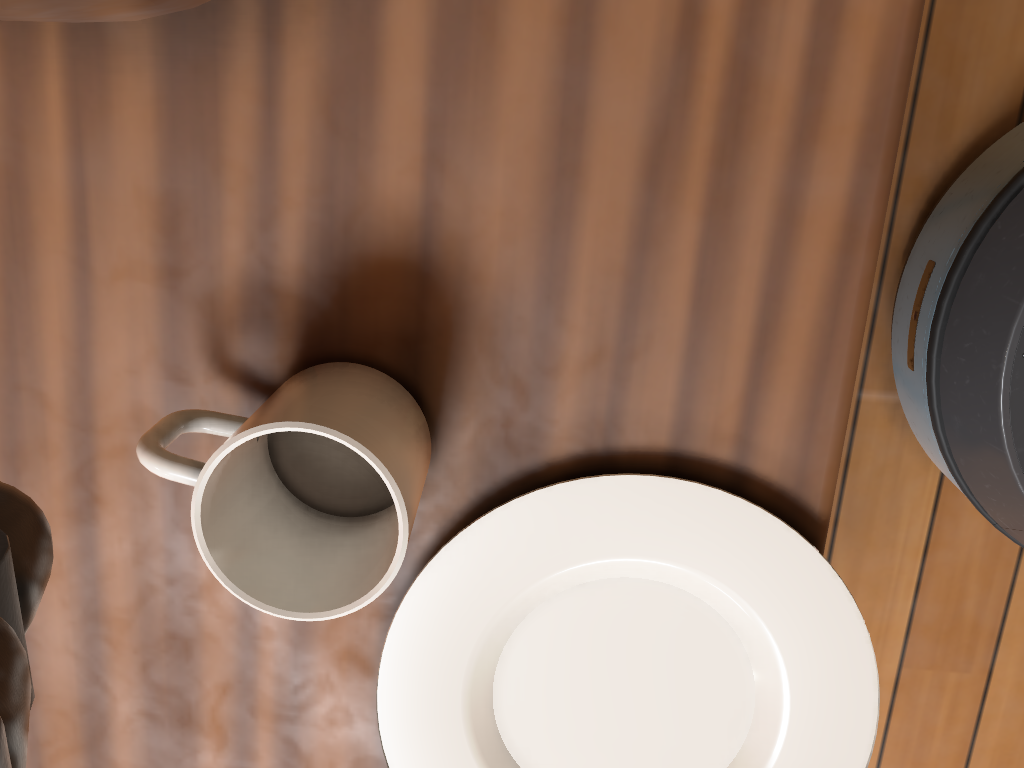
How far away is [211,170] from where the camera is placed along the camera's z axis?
1.463 ft

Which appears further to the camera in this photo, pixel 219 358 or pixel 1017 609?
pixel 1017 609

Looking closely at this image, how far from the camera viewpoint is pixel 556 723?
516 millimetres

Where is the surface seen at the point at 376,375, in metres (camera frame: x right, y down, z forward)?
(-0.065, -0.004, 0.459)

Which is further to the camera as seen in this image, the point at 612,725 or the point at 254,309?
the point at 612,725

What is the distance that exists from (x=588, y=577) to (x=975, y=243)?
82.3 cm

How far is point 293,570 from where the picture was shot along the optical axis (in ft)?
1.43

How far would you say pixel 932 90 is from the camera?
124.8cm

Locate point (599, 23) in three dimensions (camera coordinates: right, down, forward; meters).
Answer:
(0.038, -0.157, 0.419)

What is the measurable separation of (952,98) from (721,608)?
1013mm

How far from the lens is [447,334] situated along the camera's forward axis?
1.524 ft

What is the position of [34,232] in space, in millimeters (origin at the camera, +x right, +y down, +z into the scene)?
(-228, -72, 458)

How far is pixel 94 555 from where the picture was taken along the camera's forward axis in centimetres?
51.0

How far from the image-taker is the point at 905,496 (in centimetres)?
142.1

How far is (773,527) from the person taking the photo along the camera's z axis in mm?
472

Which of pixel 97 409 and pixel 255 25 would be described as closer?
pixel 255 25

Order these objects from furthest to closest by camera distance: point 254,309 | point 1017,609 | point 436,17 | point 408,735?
1. point 1017,609
2. point 408,735
3. point 254,309
4. point 436,17

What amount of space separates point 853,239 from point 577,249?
12.7cm

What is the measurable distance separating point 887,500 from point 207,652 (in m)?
1.15

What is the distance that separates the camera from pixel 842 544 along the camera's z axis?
1.45 m

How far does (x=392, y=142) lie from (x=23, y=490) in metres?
0.27

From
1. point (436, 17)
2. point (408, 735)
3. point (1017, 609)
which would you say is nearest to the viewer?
point (436, 17)

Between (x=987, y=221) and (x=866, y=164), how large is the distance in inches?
30.19
